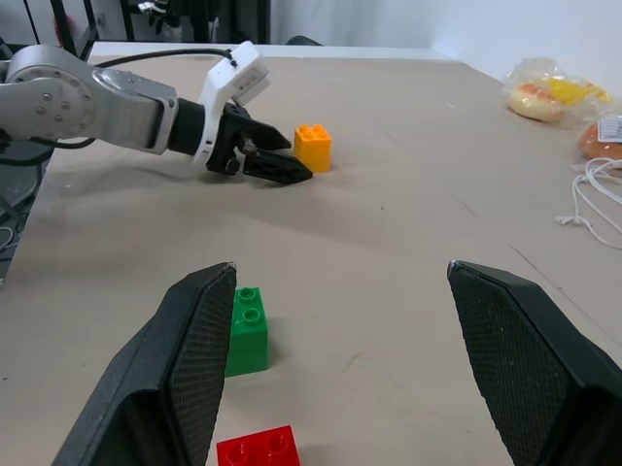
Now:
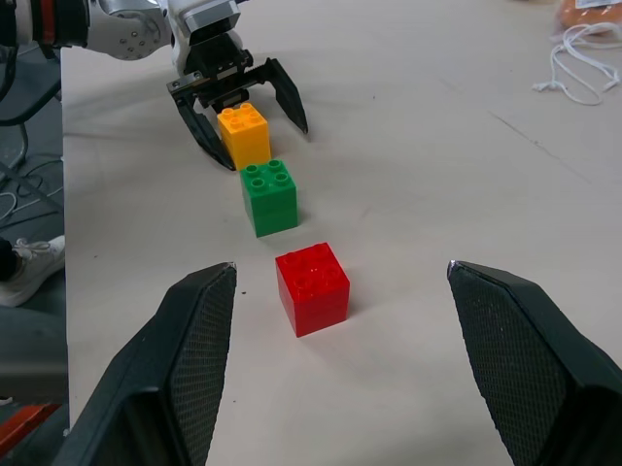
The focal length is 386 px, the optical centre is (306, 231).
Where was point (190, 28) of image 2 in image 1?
moved
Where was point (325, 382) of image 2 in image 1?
out of view
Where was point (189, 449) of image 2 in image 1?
on the gripper
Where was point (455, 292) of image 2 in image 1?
on the gripper
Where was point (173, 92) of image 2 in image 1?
moved
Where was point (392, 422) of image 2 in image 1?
out of view
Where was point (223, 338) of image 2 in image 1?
on the gripper
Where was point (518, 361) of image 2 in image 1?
on the gripper
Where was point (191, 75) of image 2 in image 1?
moved
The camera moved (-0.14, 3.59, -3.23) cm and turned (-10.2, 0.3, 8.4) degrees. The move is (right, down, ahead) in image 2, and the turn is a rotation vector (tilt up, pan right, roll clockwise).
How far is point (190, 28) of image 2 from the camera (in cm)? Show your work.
Same point in image 1: it moved, so can't triangulate
Estimated depth: about 28.6 cm
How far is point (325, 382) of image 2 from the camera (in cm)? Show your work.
Same point in image 1: out of view, so can't triangulate
Estimated depth: about 19.1 cm
